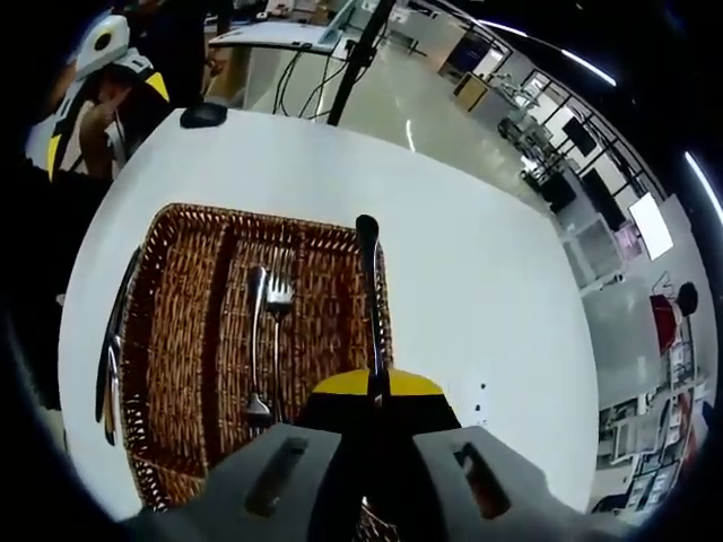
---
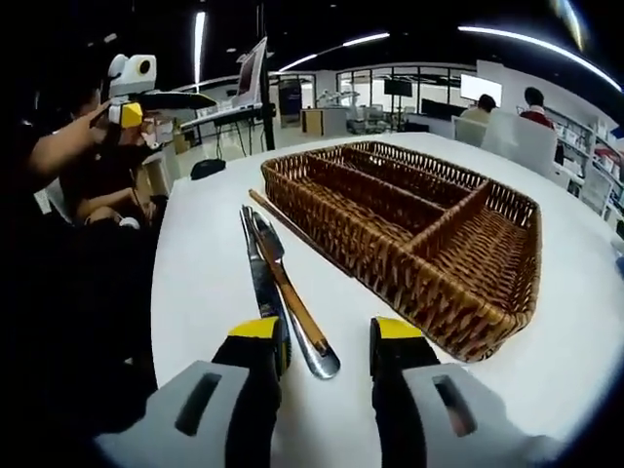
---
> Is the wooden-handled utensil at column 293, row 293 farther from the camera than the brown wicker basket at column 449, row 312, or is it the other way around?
wooden-handled utensil
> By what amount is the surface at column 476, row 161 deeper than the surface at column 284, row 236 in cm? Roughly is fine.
29
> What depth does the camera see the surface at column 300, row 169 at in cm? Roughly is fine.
34
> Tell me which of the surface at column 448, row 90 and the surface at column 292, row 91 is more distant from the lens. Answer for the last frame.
surface at column 292, row 91
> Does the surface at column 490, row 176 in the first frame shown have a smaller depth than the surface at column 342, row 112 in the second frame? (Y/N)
Y
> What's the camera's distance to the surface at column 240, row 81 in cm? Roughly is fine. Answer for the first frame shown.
126
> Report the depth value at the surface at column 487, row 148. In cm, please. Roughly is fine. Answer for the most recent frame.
79
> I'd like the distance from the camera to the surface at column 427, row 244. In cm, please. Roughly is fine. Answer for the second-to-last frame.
36
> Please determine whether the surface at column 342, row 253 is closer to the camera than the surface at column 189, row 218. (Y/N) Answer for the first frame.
N
